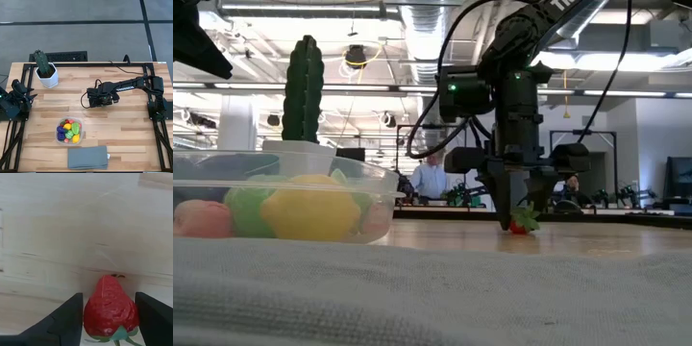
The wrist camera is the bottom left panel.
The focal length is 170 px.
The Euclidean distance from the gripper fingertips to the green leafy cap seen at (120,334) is 25 millimeters.
